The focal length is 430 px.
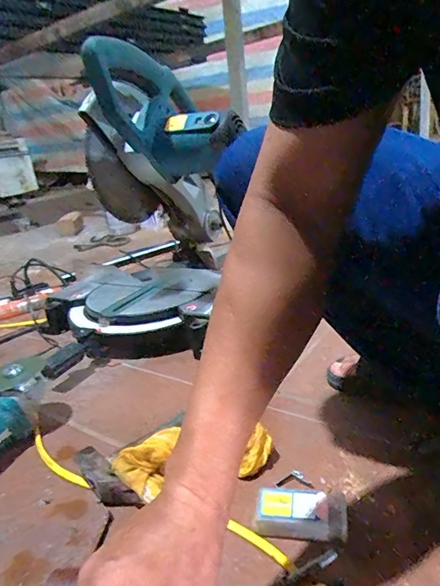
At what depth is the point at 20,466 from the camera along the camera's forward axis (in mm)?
579

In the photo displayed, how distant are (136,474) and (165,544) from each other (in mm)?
229

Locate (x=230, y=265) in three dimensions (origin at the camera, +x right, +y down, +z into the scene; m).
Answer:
(0.009, -0.022, 0.343)

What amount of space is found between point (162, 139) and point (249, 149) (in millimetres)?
176

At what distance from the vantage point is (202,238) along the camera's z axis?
1.12 meters

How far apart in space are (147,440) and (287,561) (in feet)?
0.70

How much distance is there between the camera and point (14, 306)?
113.8cm

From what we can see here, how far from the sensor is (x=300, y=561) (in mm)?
400

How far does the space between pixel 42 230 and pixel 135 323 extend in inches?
61.76

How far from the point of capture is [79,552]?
0.44 meters

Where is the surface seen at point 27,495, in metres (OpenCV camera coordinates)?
(-0.240, 0.252, 0.526)

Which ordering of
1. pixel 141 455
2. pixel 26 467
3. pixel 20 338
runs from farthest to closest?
pixel 20 338
pixel 26 467
pixel 141 455

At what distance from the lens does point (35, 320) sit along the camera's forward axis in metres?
1.08

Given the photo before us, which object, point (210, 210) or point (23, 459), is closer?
point (23, 459)

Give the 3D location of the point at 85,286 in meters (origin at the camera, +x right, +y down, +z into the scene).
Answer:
(-0.322, -0.015, 1.030)

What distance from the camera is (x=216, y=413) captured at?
1.022ft

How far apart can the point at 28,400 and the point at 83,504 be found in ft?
0.68

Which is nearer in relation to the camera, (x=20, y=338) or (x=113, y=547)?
(x=113, y=547)

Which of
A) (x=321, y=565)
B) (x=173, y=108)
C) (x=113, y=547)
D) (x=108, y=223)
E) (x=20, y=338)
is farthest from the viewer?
(x=108, y=223)

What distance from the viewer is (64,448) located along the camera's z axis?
58.5 cm

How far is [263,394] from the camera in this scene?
0.33 metres

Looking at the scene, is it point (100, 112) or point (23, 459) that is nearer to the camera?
point (23, 459)
